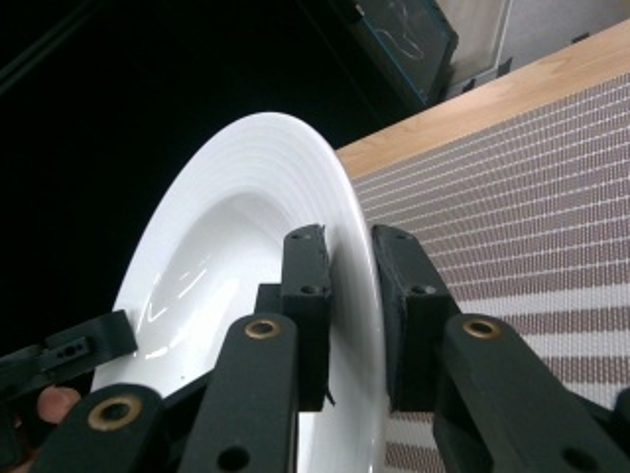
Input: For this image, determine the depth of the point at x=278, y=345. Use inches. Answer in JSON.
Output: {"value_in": 3}
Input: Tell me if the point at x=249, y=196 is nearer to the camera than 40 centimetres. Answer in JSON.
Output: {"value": true}
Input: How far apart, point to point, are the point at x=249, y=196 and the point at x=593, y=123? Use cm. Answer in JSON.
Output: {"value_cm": 21}
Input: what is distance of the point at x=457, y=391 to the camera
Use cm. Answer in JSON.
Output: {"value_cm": 7}
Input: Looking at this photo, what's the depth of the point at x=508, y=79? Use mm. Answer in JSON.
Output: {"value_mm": 341}
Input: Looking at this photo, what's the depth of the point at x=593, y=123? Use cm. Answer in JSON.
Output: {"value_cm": 25}
